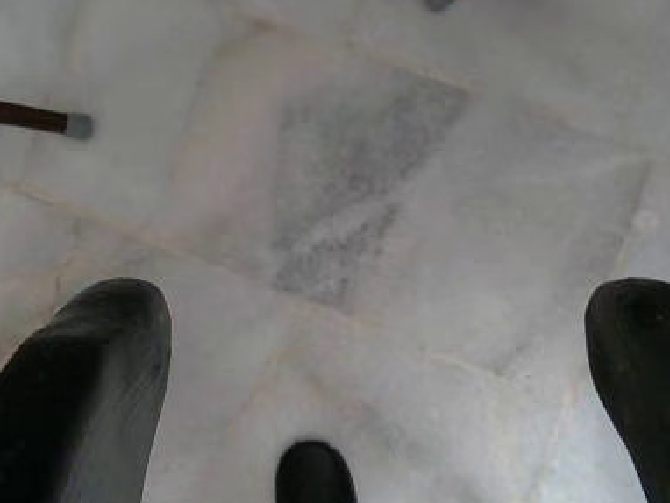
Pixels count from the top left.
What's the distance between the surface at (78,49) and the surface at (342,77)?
about 11.4 inches

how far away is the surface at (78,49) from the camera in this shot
about 29.4 inches

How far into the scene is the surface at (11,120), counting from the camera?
about 26.0 inches

